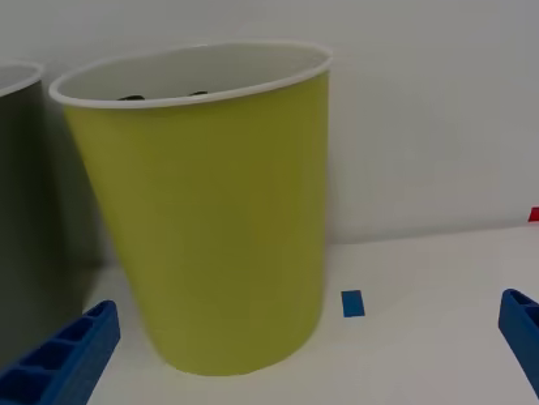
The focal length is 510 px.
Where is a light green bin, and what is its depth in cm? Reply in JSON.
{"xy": [214, 213], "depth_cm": 33.4}
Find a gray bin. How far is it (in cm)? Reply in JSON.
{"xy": [21, 199], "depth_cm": 38.3}
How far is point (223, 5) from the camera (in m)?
0.46
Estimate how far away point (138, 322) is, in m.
0.47
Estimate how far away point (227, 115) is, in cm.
30.2
